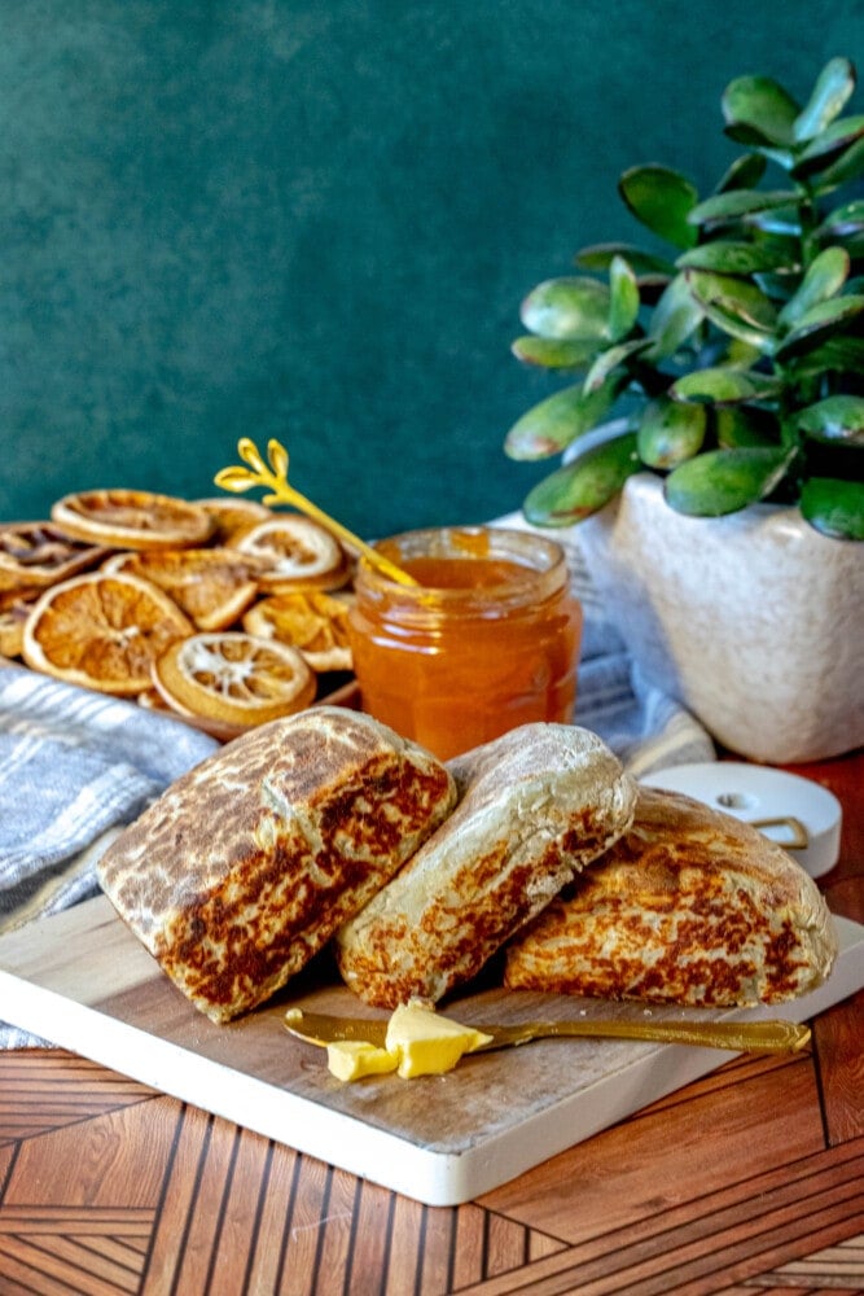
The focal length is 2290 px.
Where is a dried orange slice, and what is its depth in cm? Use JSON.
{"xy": [102, 631], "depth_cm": 94.7}
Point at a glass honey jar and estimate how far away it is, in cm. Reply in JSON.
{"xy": [465, 635], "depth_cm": 85.2}
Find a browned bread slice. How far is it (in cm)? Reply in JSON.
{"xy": [271, 852], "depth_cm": 65.8}
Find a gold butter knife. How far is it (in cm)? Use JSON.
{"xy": [596, 1028], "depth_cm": 65.3}
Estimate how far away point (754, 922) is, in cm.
65.9
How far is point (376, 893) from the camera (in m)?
0.672
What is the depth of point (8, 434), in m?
1.085
